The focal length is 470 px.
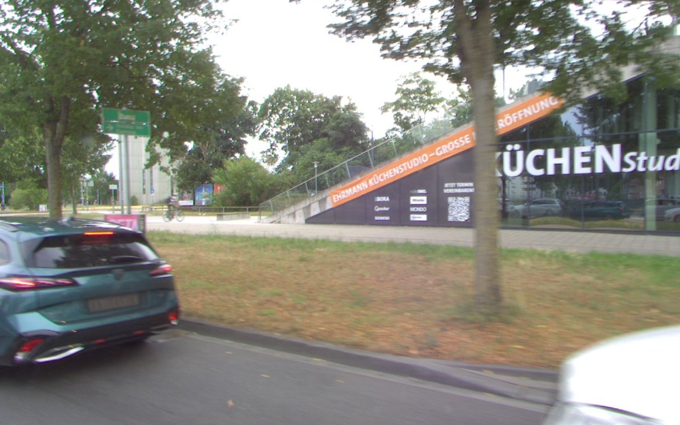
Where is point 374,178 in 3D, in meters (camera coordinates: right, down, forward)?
(1.68, -1.58, 22.59)

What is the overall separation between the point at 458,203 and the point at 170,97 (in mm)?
12913

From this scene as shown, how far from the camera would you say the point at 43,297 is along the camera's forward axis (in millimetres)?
4261

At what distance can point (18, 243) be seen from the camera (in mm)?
4528

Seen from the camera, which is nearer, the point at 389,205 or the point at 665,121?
the point at 389,205

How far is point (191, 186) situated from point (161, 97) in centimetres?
5458

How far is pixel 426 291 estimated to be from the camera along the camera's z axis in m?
7.35

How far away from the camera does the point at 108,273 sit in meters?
4.64

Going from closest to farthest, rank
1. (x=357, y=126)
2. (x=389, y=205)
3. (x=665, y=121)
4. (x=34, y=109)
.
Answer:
1. (x=34, y=109)
2. (x=389, y=205)
3. (x=665, y=121)
4. (x=357, y=126)

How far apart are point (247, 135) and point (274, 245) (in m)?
54.8

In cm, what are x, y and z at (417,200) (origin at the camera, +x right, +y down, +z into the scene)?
(352, -52, 2102)

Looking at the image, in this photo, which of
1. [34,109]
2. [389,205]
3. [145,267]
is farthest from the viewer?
[389,205]

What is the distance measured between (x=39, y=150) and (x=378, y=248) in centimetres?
3328

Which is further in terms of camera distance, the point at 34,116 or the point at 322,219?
the point at 322,219

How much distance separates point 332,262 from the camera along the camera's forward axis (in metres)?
10.6

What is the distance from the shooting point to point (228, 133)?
213ft

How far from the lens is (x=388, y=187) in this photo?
2203 centimetres

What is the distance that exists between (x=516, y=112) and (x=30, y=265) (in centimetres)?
1715

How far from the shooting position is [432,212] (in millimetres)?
20562

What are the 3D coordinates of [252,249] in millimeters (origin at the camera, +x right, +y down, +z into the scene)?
(-2424, 998, 13440)

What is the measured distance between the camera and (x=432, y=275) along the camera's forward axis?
8.75m

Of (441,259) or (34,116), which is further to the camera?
(34,116)

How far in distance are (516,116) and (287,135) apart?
6455cm
